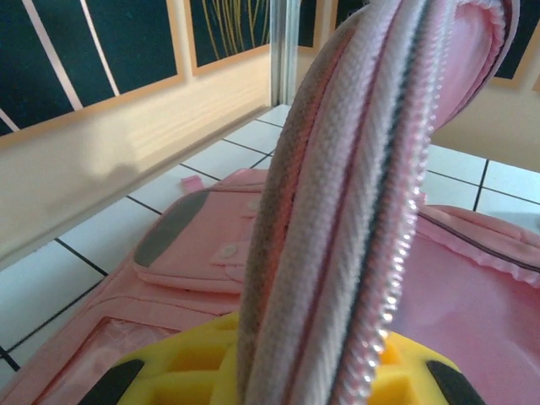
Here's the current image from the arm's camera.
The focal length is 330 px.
Q: What's the distance from my viewpoint to point (539,215) in centimetres? A rough figure will do.
A: Point (539,215) appears at a camera distance of 43 centimetres.
Q: what depth is point (119,17) at
Measure in centimetres. A rough figure will do.
A: Point (119,17) appears at a camera distance of 40 centimetres.
Q: Which has the larger distance to the camera, point (208,335) or point (77,294)?
A: Seen from the camera, of point (208,335) and point (77,294) the further one is point (77,294).
